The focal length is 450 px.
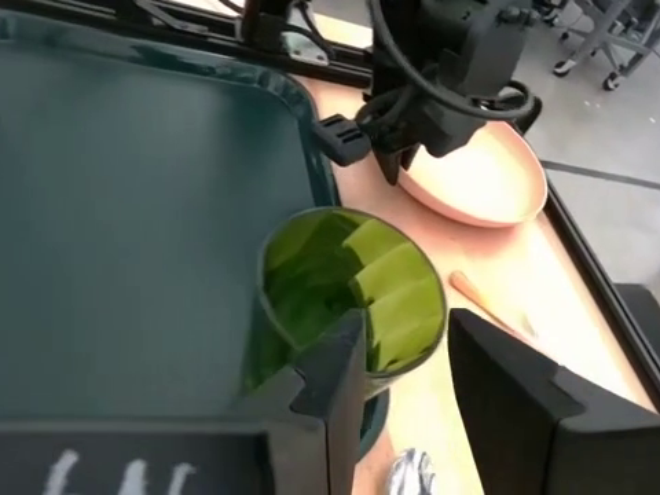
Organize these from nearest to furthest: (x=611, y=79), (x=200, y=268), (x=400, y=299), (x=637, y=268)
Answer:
(x=400, y=299), (x=200, y=268), (x=637, y=268), (x=611, y=79)

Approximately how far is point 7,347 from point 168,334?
89 mm

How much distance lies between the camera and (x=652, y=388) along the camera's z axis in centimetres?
42.3

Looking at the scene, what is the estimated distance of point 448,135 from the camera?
355 millimetres

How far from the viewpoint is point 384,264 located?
0.23 metres

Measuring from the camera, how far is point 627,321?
0.46 meters

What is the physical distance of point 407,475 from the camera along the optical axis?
0.28m

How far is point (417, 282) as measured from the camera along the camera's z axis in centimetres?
21.4

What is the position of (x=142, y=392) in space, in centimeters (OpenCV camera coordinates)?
(-11.7, 9.1, 28.6)

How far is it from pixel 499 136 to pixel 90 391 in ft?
1.86

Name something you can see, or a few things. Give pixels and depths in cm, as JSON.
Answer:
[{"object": "tray", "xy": [237, 165], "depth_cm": 42.7}]

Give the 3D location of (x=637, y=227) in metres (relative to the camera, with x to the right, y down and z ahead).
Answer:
(1.663, -0.109, 2.283)

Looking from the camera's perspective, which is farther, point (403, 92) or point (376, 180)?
point (376, 180)

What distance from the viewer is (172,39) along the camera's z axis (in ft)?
1.62

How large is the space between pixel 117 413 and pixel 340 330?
239 mm

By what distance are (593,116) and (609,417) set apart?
3.44 metres

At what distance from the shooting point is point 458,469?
31.7 cm

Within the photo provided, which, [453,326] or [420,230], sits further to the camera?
[420,230]
